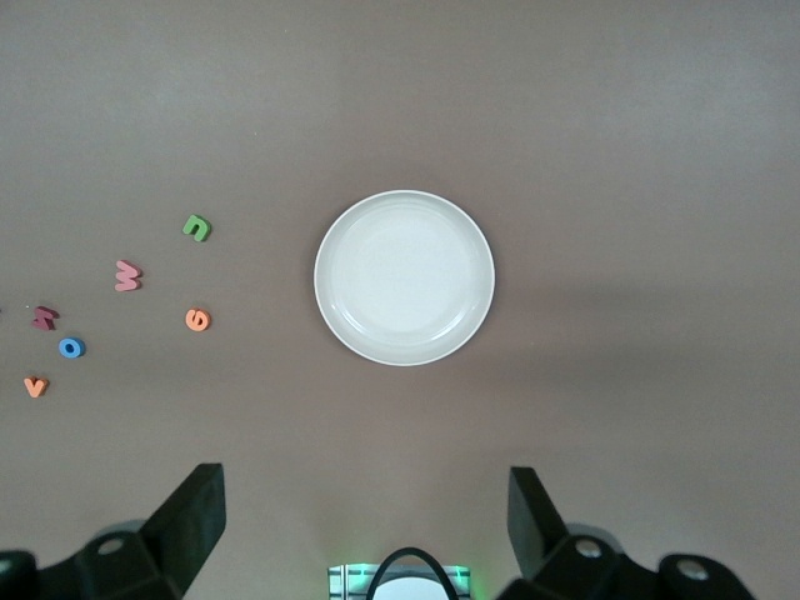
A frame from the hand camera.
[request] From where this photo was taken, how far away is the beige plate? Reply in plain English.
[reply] About 21.8 inches from the camera.
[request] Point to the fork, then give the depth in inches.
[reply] I don't see a fork.
